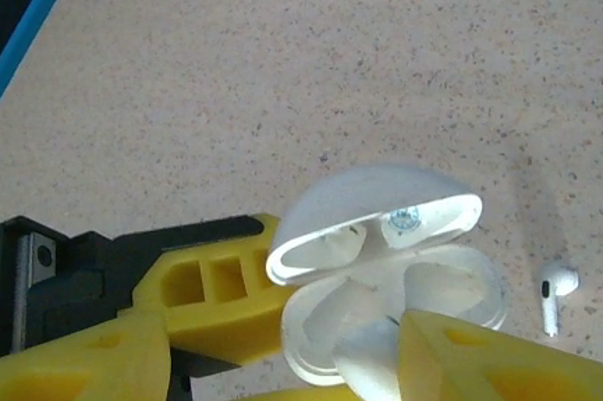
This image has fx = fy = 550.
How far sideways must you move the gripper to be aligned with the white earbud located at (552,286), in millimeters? About 122mm to the right.
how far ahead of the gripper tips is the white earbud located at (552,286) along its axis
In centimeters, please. Approx. 11.9cm.
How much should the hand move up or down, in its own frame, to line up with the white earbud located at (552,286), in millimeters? Move the gripper 94mm down.
